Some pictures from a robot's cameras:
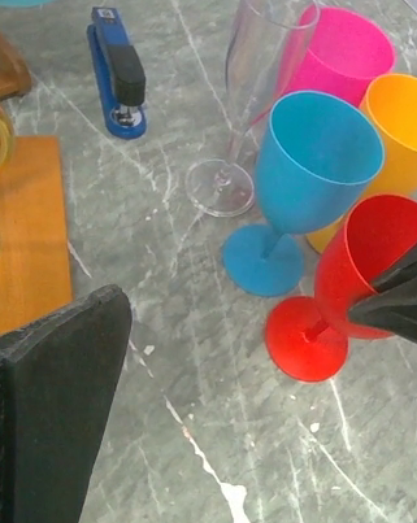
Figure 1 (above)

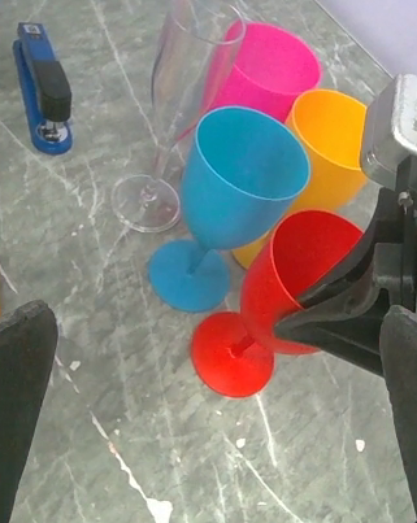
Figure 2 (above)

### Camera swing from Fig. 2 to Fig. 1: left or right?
Left

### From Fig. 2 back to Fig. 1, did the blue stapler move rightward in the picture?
Yes

